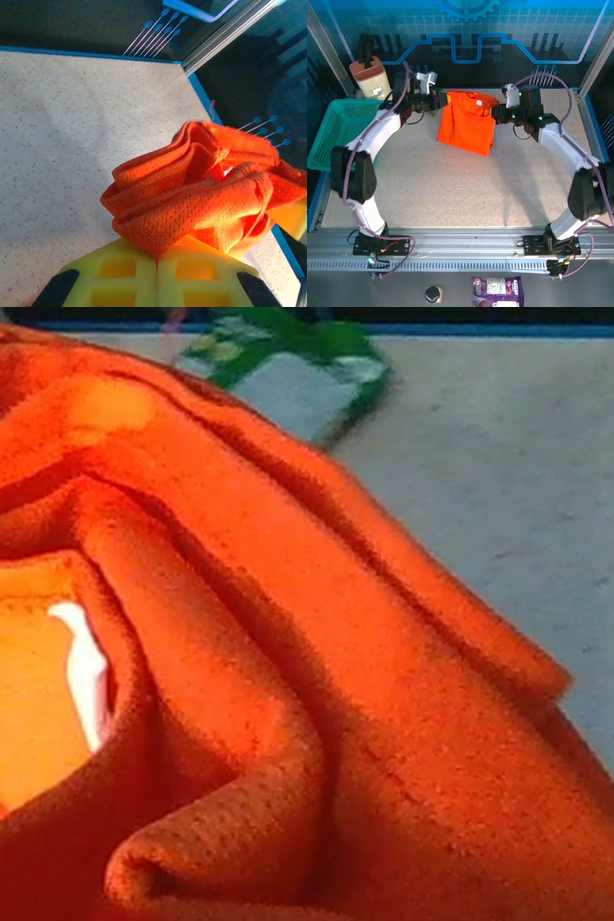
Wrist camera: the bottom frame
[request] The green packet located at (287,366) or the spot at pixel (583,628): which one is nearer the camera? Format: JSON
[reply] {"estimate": "spot at pixel (583,628)"}
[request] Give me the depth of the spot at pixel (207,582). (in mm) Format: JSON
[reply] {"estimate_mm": 106}
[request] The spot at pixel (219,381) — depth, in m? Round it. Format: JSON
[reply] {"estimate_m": 0.49}
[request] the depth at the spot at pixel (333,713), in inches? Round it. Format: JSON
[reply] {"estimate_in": 4}
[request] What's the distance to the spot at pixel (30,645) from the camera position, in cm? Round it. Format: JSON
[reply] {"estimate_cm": 11}
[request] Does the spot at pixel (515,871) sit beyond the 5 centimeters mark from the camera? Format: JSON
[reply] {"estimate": true}
